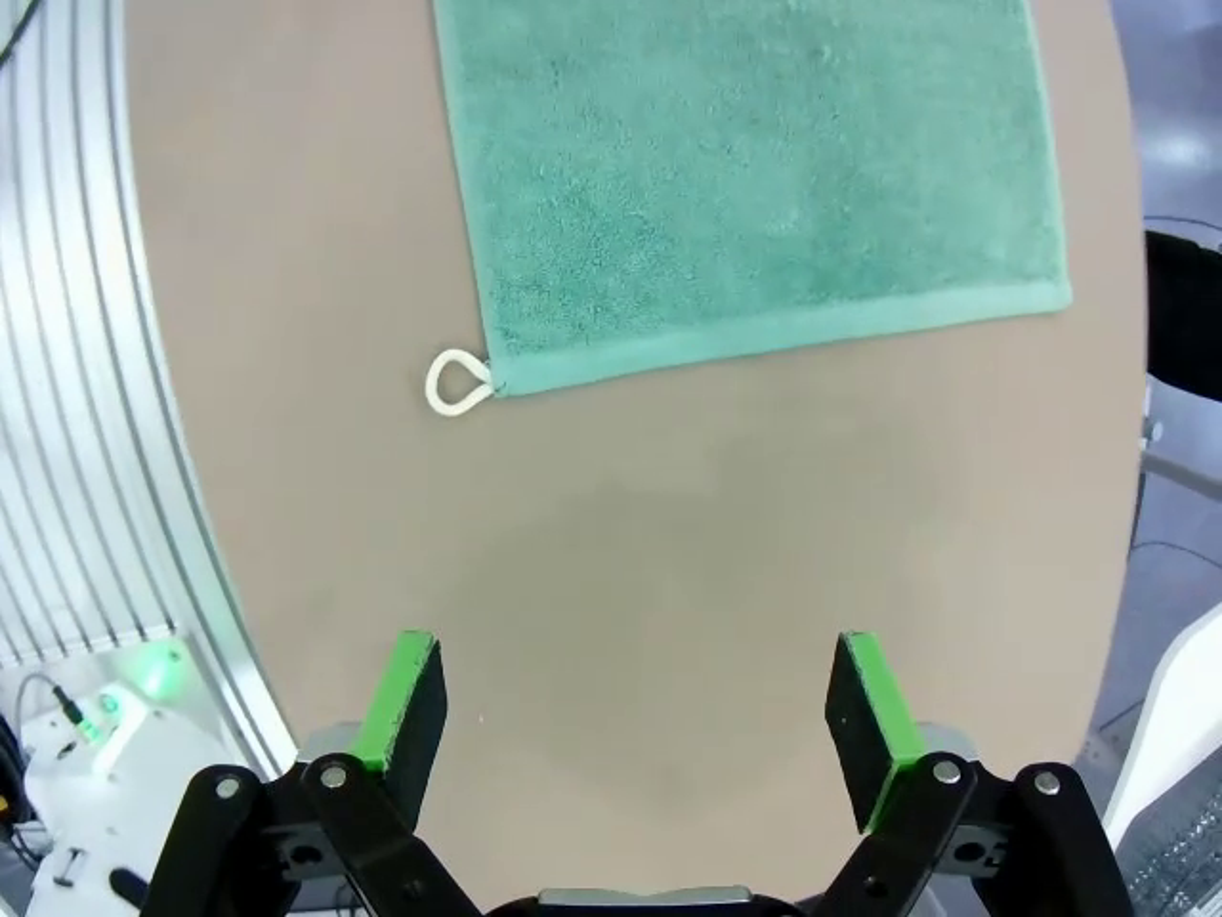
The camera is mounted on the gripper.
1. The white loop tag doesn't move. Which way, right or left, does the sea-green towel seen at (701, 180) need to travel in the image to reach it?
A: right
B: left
B
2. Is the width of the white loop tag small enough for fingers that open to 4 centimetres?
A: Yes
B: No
A
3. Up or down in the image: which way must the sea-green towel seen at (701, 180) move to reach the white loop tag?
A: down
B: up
A
